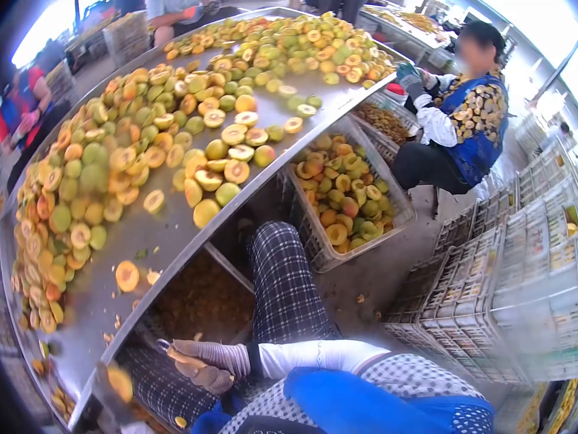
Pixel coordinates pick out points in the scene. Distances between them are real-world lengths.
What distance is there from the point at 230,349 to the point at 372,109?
3.856ft

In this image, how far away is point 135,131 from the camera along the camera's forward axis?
0.483 m

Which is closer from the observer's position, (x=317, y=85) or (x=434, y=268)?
(x=434, y=268)

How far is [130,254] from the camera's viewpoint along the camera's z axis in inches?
17.16

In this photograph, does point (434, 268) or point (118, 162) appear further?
point (434, 268)

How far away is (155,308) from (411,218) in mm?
934

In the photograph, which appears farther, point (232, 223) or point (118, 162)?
point (232, 223)

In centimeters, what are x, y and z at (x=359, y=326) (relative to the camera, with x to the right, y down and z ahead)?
(27.2, 43.2, 76.9)

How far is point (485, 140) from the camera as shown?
553 mm

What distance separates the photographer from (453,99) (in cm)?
60.4

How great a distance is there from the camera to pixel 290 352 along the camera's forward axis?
32.0 cm

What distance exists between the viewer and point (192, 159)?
1.594 ft

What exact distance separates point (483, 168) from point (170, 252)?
115.0cm

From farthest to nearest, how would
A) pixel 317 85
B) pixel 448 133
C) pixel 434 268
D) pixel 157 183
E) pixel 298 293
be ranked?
pixel 317 85 > pixel 434 268 > pixel 448 133 > pixel 157 183 > pixel 298 293

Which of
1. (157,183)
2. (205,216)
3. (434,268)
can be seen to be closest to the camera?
(205,216)

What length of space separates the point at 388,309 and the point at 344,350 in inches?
23.80

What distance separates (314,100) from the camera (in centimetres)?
64.8

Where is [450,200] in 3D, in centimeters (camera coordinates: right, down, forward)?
(96.4, -10.7, 106.9)

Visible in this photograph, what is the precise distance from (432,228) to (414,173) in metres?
0.483

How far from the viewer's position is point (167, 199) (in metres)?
0.504

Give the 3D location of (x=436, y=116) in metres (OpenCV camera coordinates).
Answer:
(0.519, -0.371, 0.609)

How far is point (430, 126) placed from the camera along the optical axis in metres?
0.649

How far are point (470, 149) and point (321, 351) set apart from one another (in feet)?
2.822
